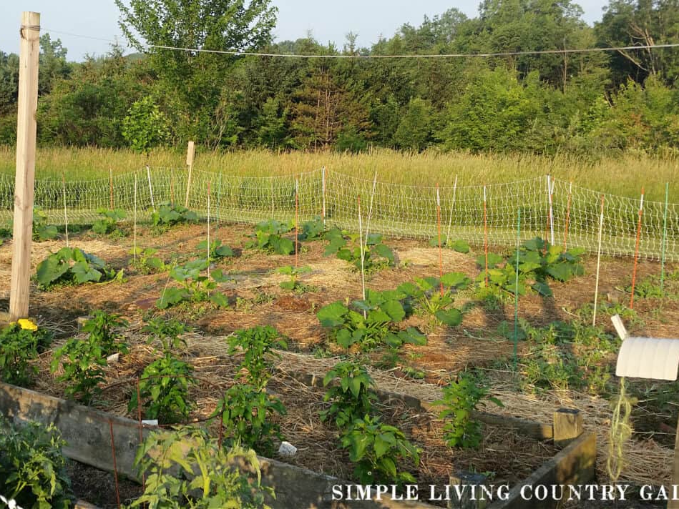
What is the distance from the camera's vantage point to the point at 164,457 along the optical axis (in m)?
2.27

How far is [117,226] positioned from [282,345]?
7592mm

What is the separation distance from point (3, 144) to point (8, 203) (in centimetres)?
1034

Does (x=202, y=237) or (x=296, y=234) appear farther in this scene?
(x=202, y=237)

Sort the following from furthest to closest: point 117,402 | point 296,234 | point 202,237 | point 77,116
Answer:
point 77,116 → point 202,237 → point 296,234 → point 117,402

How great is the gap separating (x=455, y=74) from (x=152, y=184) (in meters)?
19.4

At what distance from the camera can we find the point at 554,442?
137 inches

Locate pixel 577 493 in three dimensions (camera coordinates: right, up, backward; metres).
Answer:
(0.98, -0.99, -3.15)

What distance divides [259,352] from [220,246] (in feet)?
15.6

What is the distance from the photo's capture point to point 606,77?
3137 centimetres

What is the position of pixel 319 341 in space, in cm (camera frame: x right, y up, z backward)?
(-14, -62, -551)

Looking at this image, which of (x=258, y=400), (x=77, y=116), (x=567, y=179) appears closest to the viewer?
(x=258, y=400)

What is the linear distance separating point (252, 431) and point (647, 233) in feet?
28.1

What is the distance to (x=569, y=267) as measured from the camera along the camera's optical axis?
735cm

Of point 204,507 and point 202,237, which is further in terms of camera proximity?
point 202,237

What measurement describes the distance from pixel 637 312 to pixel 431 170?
8.03m

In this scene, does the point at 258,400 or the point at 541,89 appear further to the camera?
the point at 541,89

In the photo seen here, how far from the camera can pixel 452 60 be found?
3301cm

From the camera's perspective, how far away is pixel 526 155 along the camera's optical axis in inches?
667

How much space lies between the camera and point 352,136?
86.1ft

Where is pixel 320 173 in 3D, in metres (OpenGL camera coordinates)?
(-0.36, 1.51, -14.29)

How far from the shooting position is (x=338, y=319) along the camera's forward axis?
521 cm

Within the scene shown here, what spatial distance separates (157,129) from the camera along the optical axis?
21232 millimetres
